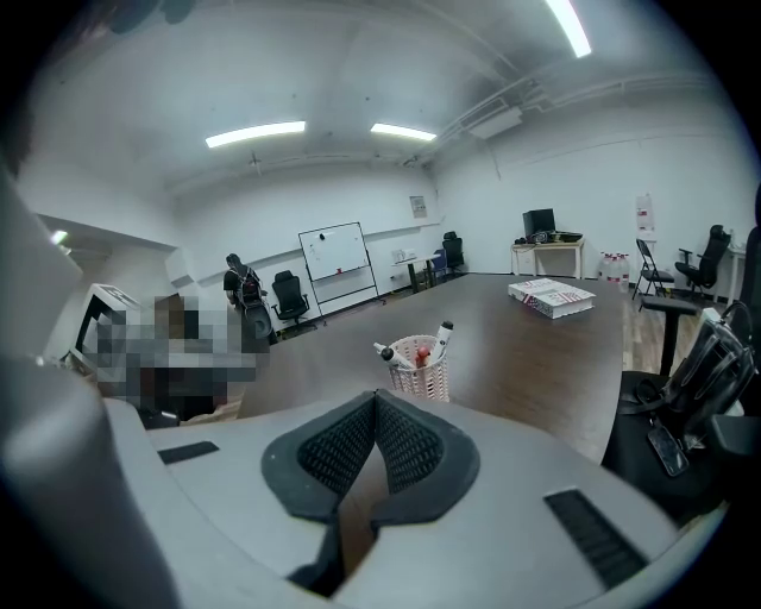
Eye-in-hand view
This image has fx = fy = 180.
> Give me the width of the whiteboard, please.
1.2 m.
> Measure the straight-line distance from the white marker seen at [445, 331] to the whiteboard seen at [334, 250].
3.4 m.
